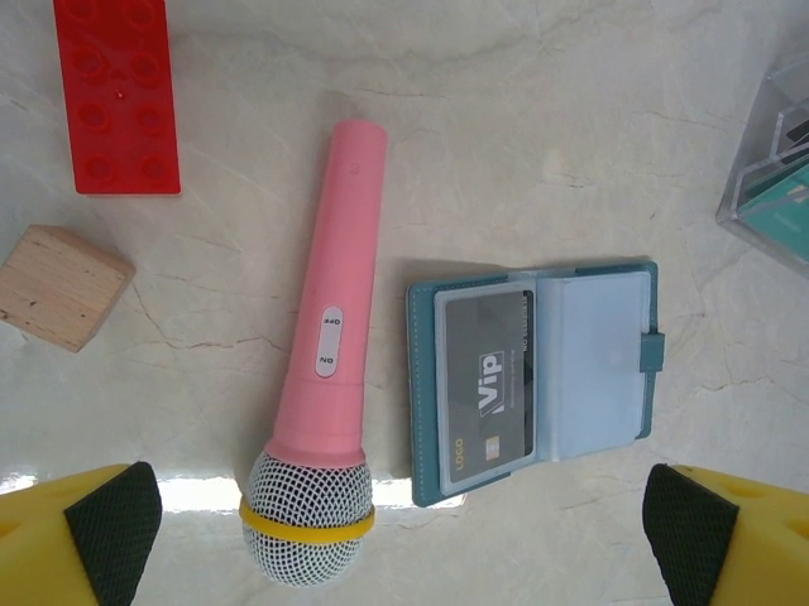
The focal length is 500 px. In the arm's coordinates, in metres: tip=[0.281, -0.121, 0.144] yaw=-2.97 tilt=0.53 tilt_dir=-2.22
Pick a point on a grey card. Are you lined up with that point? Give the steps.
Grey card: pixel (487, 385)
Spot straight below the gripper: (291, 375)
Error right in the picture ≈ 0.093 m
Error up in the picture ≈ -0.017 m
Picture right, in the arm's axes = (cos(yaw), sin(yaw)) = (cos(-2.97), sin(-2.97)) = (-0.985, -0.171)
Picture up, in the arm's axes = (-sin(yaw), cos(yaw)) = (0.171, -0.985)
Move = error right * picture right + error up * picture up = 0.093 * (-0.985, -0.171) + (-0.017) * (0.171, -0.985) = (-0.095, 0.001) m
Goal = tip + move = (0.281, -0.121) + (-0.095, 0.001) = (0.186, -0.120) m
Distance to move = sqrt((-0.095)^2 + 0.001^2) = 0.095 m
Lined up (within 0.02 m)? 0.095 >= 0.02, so no
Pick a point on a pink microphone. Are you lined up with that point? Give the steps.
Pink microphone: pixel (331, 379)
Spot straight below the gripper: (291, 375)
Error right in the picture ≈ 0.014 m
Error up in the picture ≈ -0.001 m
Picture right, in the arm's axes = (cos(yaw), sin(yaw)) = (cos(-2.97), sin(-2.97)) = (-0.985, -0.171)
Picture up, in the arm's axes = (-sin(yaw), cos(yaw)) = (0.171, -0.985)
Move = error right * picture right + error up * picture up = 0.014 * (-0.985, -0.171) + (-0.001) * (0.171, -0.985) = (-0.014, -0.001) m
Goal = tip + move = (0.281, -0.121) + (-0.014, -0.001) = (0.267, -0.122) m
Distance to move = sqrt((-0.014)^2 + (-0.001)^2) = 0.014 m
Lined up (within 0.02 m)? 0.014 < 0.02, so yes
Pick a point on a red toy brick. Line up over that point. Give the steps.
Red toy brick: pixel (116, 95)
Spot straight below the gripper: (291, 375)
Error right in the picture ≈ -0.053 m
Error up in the picture ≈ 0.097 m
Picture right, in the arm's axes = (cos(yaw), sin(yaw)) = (cos(-2.97), sin(-2.97)) = (-0.985, -0.171)
Picture up, in the arm's axes = (-sin(yaw), cos(yaw)) = (0.171, -0.985)
Move = error right * picture right + error up * picture up = -0.053 * (-0.985, -0.171) + 0.097 * (0.171, -0.985) = (0.069, -0.086) m
Goal = tip + move = (0.281, -0.121) + (0.069, -0.086) = (0.350, -0.207) m
Distance to move = sqrt(0.069^2 + (-0.086)^2) = 0.110 m
Lined up to begin with (within 0.02 m)? 0.110 >= 0.02, so no
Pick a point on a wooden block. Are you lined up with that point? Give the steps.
Wooden block: pixel (63, 285)
Spot straight below the gripper: (291, 375)
Error right in the picture ≈ -0.070 m
Error up in the picture ≈ 0.035 m
Picture right, in the arm's axes = (cos(yaw), sin(yaw)) = (cos(-2.97), sin(-2.97)) = (-0.985, -0.171)
Picture up, in the arm's axes = (-sin(yaw), cos(yaw)) = (0.171, -0.985)
Move = error right * picture right + error up * picture up = -0.070 * (-0.985, -0.171) + 0.035 * (0.171, -0.985) = (0.075, -0.023) m
Goal = tip + move = (0.281, -0.121) + (0.075, -0.023) = (0.356, -0.144) m
Distance to move = sqrt(0.075^2 + (-0.023)^2) = 0.078 m
Lined up (within 0.02 m)? 0.078 >= 0.02, so no
